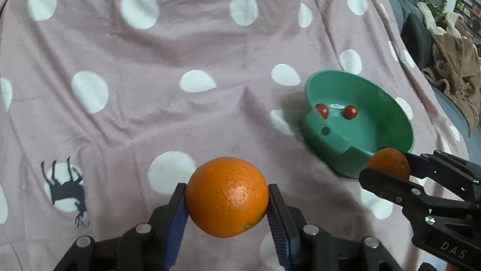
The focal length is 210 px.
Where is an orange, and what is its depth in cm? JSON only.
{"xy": [226, 191], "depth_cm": 9.2}
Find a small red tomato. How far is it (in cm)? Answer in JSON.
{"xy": [324, 109], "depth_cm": 33.4}
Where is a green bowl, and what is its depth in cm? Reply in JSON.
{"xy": [345, 143], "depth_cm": 21.5}
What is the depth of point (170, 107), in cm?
31.4
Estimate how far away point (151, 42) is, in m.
0.304
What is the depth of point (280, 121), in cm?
29.7
